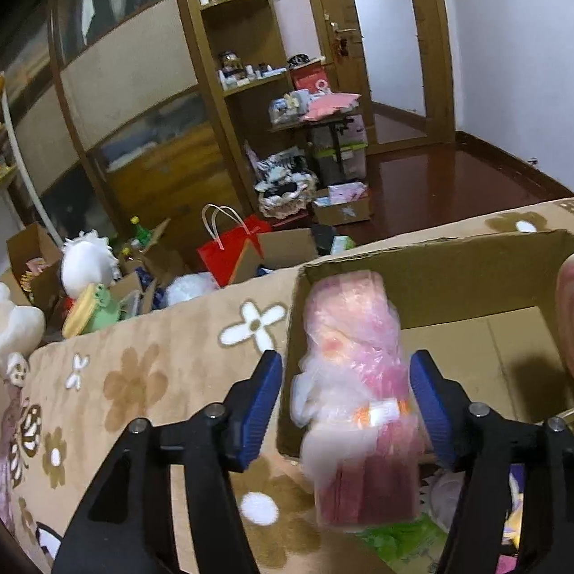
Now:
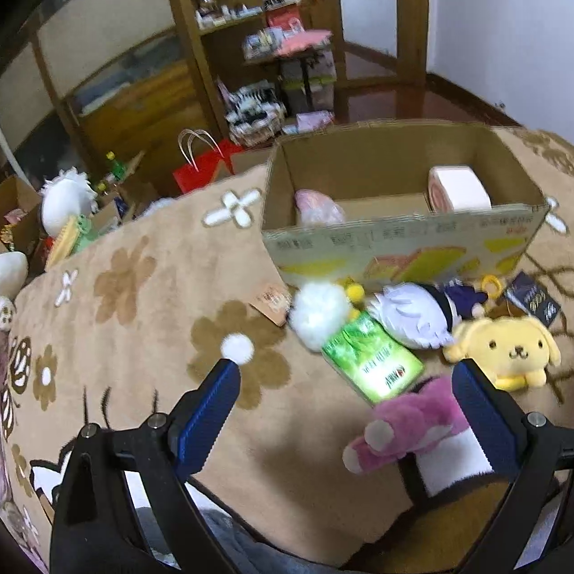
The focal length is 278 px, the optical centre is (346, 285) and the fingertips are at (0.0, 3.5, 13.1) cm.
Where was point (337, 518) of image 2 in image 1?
out of view
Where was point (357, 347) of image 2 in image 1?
[399, 537]
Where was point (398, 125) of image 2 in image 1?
[459, 241]
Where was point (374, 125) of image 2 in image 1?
[429, 243]
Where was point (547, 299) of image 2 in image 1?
out of view
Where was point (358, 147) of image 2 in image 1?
[409, 272]
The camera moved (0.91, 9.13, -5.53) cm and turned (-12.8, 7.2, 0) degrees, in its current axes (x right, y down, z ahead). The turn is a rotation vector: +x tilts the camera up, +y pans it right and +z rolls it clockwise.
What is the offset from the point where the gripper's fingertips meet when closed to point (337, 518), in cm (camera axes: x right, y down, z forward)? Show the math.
Same point in image 1: out of view, so can't triangulate
Depth ≈ 17.2 cm
Right of the camera ≈ -0.8 cm
Down from the camera ≈ 19.7 cm
From the fingertips = (right, down, depth) − fingertips = (-0.8, 19.7, 17.2) − (0.0, 3.5, 13.1) = (-0.8, 16.2, 4.1) cm
Between the fingers? no
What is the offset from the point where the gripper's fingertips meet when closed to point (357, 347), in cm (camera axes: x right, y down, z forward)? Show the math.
Same point in image 1: (399, 537)
Lens distortion: too large to triangulate
Depth ≈ 22.4 cm
Right of the camera = (x − centre x) × depth / focal length = (357 − 346) × 22.4 / 278 = 0.9 cm
Down from the camera = (y − centre y) × depth / focal length = (347 − 285) × 22.4 / 278 = 5.0 cm
From the fingertips = (right, down, depth) − fingertips = (0.9, 5.0, 22.4) − (0.0, 3.5, 13.1) = (0.9, 1.5, 9.3) cm
Between the fingers? no
